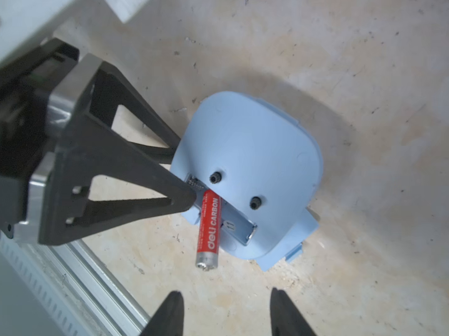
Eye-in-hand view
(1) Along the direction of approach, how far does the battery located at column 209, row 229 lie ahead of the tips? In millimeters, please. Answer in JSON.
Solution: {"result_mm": 38}
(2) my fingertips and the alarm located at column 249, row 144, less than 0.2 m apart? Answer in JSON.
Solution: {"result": true}
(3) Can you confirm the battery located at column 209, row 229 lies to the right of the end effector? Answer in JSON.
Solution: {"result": false}
